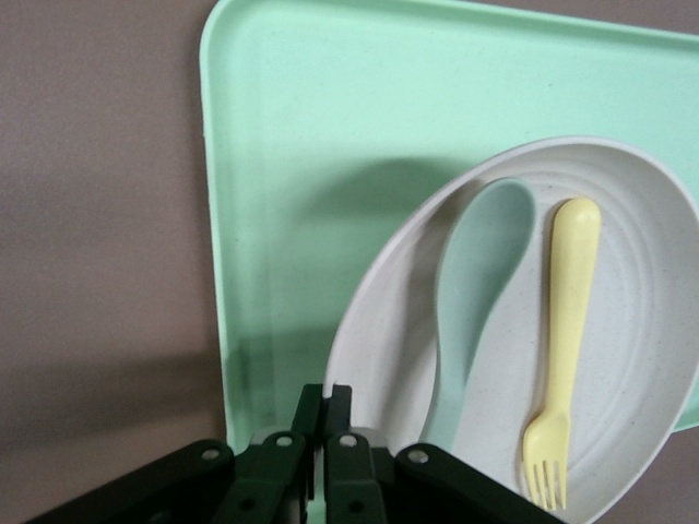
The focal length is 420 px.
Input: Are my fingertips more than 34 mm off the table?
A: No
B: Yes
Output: B
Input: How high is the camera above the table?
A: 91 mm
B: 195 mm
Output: B
